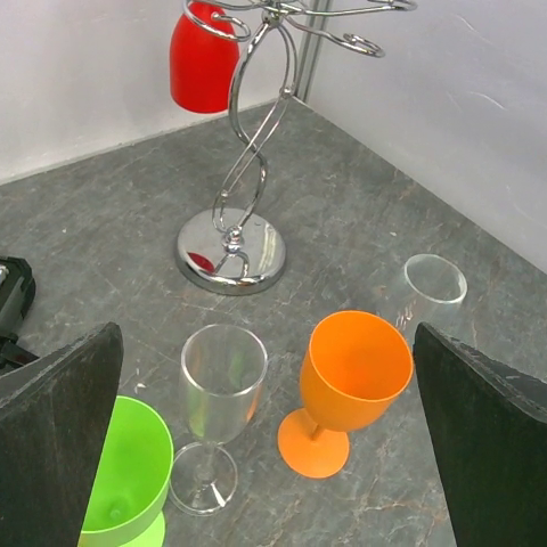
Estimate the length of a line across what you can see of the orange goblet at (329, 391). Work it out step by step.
True span ≈ 6.8 cm
Opposite edges: (300, 381), (384, 410)
Apparent span = sqrt((384 - 300)^2 + (410 - 381)^2) = 89 px
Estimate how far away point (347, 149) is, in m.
0.884
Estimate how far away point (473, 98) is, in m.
0.771
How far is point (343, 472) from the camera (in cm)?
48.6
